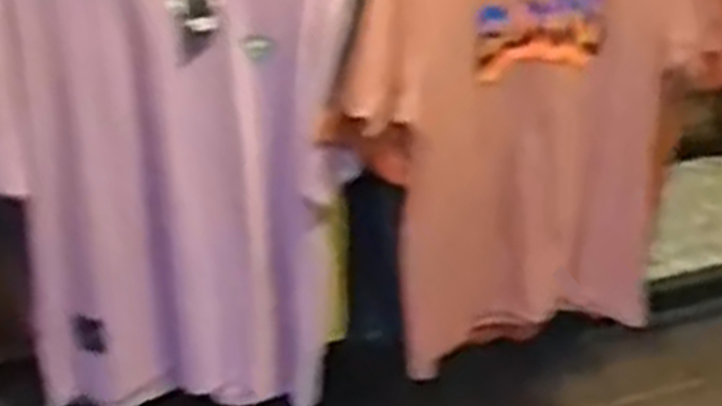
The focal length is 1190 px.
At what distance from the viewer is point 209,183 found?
160.6cm

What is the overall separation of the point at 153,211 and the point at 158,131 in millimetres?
138

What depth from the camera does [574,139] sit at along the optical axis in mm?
1623

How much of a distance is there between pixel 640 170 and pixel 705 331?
0.74 m

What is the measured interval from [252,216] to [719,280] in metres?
1.15

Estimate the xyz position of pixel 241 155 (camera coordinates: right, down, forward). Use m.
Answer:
(-0.158, -0.064, 1.578)

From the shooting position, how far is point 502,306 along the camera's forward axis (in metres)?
1.72

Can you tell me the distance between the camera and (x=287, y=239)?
1591mm

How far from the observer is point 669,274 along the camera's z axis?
93.42 inches

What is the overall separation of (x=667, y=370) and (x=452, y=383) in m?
0.44

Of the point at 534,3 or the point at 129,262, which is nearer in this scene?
the point at 534,3

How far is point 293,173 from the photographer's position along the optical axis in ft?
5.09

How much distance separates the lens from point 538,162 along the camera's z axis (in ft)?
5.32

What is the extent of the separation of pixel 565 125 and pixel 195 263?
1.802 feet

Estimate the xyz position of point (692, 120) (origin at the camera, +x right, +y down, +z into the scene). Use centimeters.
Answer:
(71.0, -17.7, 250.4)

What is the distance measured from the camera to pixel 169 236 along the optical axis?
1.65 meters

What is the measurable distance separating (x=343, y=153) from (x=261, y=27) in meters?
0.19

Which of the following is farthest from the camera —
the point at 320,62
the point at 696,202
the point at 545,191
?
the point at 696,202

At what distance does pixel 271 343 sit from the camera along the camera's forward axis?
1703mm

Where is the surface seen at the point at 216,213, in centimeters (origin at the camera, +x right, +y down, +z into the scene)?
(-19.7, 1.4, 163.3)

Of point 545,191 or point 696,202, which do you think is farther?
point 696,202

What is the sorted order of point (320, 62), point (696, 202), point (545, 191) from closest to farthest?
point (320, 62) → point (545, 191) → point (696, 202)

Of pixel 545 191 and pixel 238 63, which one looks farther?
pixel 545 191
